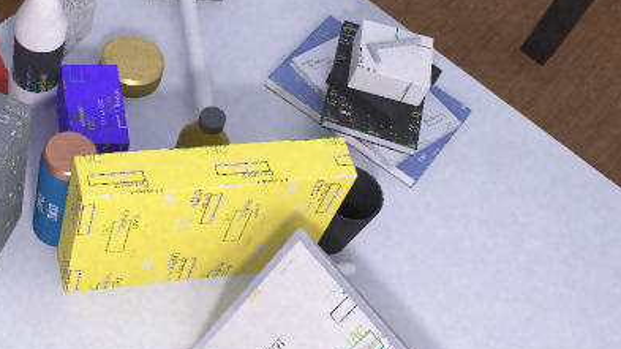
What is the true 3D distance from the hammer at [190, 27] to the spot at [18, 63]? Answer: About 0.27 m.
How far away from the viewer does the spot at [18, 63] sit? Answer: The depth is 1.18 m.
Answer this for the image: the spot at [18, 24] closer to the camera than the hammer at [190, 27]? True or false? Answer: true
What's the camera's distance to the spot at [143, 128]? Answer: It's about 1.28 m away.
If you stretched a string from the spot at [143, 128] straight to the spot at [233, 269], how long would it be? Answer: Roughly 0.23 m.
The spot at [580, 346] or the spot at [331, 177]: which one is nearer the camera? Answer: Going with the spot at [331, 177].
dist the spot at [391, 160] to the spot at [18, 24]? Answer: approx 0.51 m
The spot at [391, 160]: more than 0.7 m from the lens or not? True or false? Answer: true
